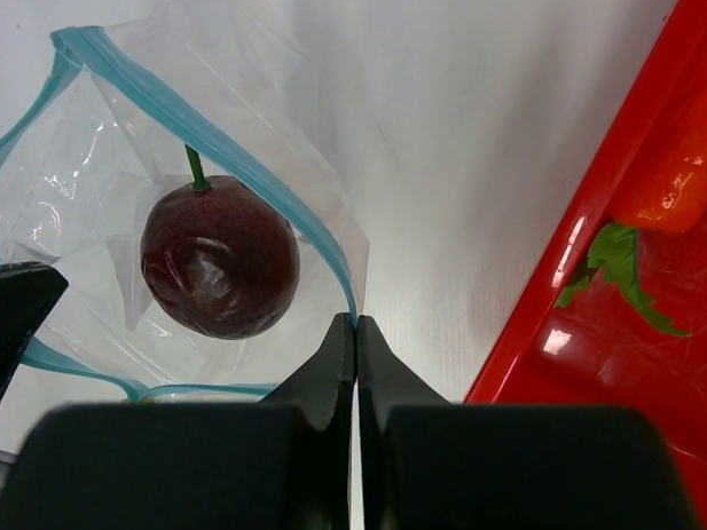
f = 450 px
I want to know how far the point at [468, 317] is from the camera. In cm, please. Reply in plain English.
From the lens, the point at [468, 317] is about 28.4 cm away.

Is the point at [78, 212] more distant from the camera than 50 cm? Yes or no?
no

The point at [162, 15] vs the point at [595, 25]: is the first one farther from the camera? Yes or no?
yes

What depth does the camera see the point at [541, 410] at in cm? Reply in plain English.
As far as I can tell, the point at [541, 410] is 3.4 cm from the camera.

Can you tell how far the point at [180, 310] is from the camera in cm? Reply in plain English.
From where the picture was taken, the point at [180, 310] is about 16.3 cm away.

